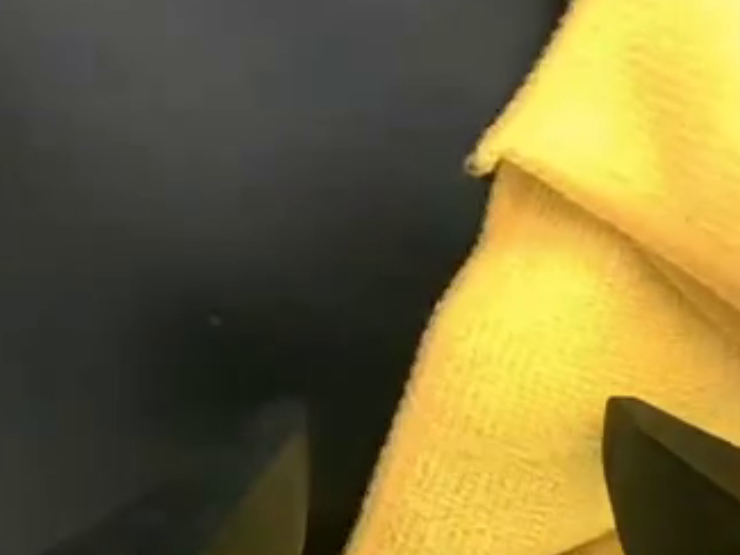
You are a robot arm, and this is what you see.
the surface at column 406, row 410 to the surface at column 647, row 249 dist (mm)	49
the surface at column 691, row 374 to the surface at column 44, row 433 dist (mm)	121
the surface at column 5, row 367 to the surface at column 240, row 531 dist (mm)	92
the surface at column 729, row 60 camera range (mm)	114
